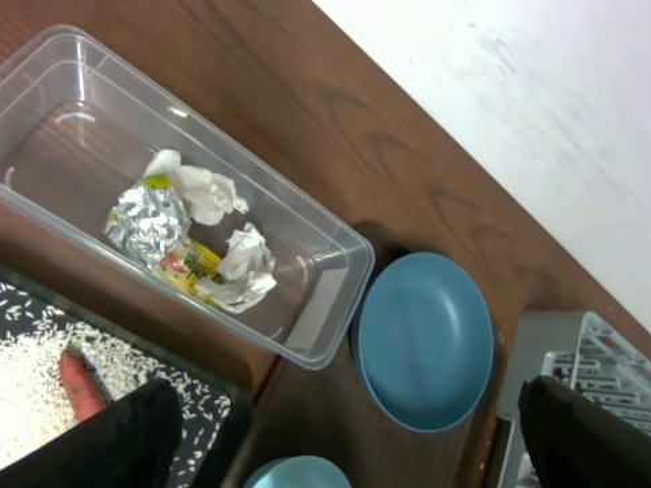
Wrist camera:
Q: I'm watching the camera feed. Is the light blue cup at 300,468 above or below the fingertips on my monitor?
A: below
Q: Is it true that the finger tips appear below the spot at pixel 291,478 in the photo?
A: no
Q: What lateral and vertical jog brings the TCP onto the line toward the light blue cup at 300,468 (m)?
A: left: 0.043 m and down: 0.292 m
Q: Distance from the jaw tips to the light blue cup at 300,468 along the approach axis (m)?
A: roughly 0.203 m
